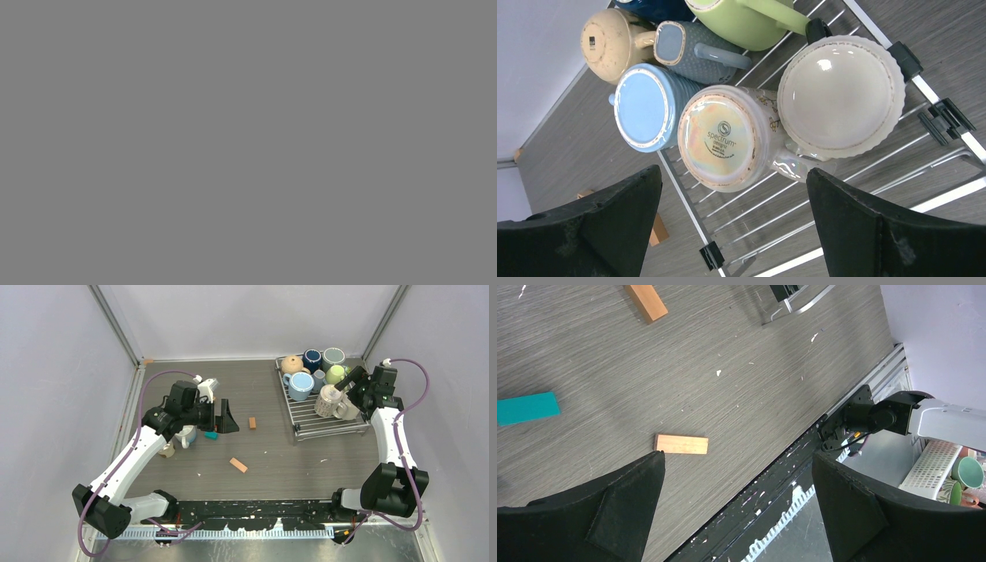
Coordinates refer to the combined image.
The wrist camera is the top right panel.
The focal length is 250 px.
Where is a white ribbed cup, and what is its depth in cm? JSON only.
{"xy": [842, 94], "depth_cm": 16.5}
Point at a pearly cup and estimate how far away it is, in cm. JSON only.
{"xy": [719, 138], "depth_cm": 19.8}
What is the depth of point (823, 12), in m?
0.297
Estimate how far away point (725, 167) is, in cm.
19.5
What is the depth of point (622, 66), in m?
0.313
